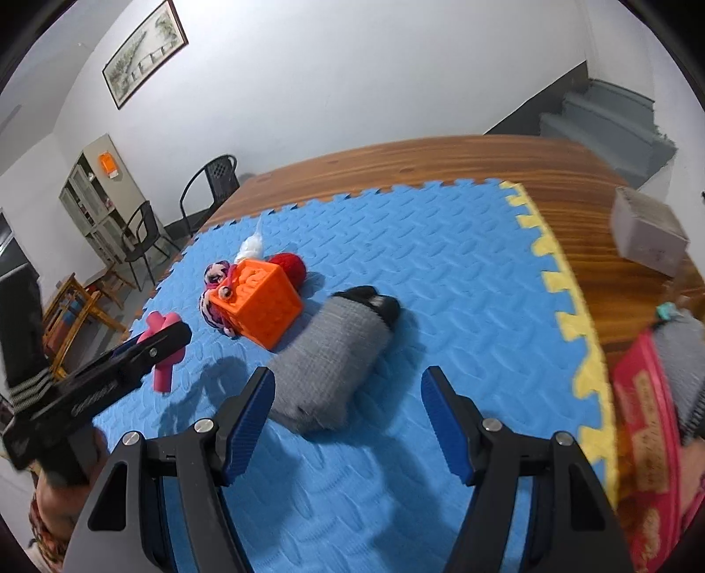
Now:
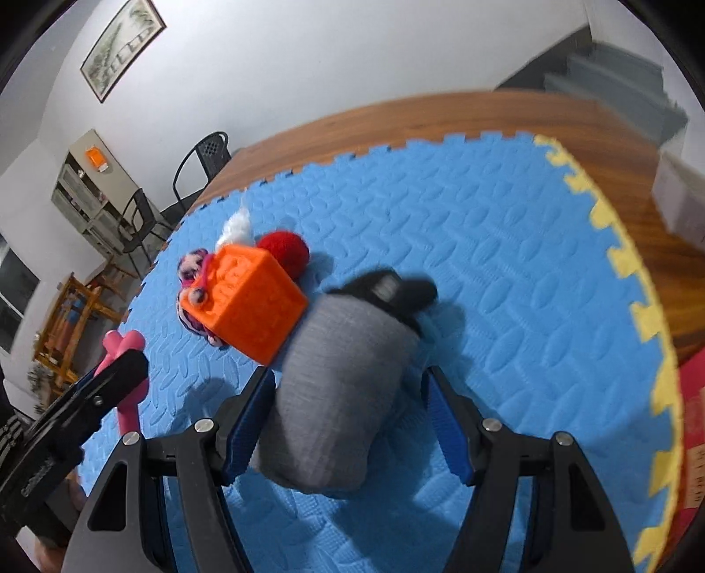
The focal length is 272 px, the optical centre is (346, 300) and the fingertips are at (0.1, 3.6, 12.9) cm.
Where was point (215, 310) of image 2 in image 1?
[238, 302]
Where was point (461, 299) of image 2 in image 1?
[414, 308]
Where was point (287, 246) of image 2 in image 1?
[291, 264]
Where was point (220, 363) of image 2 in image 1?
[232, 349]
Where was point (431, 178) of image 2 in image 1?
[407, 218]
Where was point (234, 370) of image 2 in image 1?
[242, 354]
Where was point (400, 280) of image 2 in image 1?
[376, 292]
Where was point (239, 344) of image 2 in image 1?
[253, 328]
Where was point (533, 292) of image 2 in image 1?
[469, 303]
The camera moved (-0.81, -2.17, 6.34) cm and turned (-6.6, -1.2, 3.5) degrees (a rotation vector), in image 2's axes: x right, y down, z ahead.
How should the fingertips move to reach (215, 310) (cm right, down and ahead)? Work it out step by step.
In image 1: (238, 302)
Lens distortion: small
With the camera's turn undone = (238, 302) rotated by (6.6, 1.2, -3.5) degrees = (243, 277)
Parallax in y = 277 − 310 = -33 px
Pixels from centre = 277 − 300 = -23 px
Depth = (focal length × move down − pixels from centre × move ahead) ÷ parallax = (272 × (-2.17) − (-23) × 6.34) ÷ (-33) = (-590.24 − (-145.82)) ÷ (-33) = -444.42 ÷ (-33) = 13.5 cm
Right of the camera ≈ -7.1 cm
Down from the camera ≈ 0.5 cm
Offset = (right, down, depth) − fingertips = (-7.1, 0.5, 13.5) − (0.1, 3.6, 12.9) = (-7.2, -3.1, 0.6) cm
Would the fingertips close on that exact spot? no
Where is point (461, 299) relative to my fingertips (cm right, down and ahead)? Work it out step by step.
In image 1: (414, 308)
Lens distortion: too large to triangulate
Estimated depth ≈ 14.6 cm
Right of the camera ≈ 6.6 cm
Down from the camera ≈ -0.1 cm
Offset = (right, down, depth) − fingertips = (6.6, -0.1, 14.6) − (0.1, 3.6, 12.9) = (6.5, -3.7, 1.7) cm
Would the fingertips close on that exact spot? no
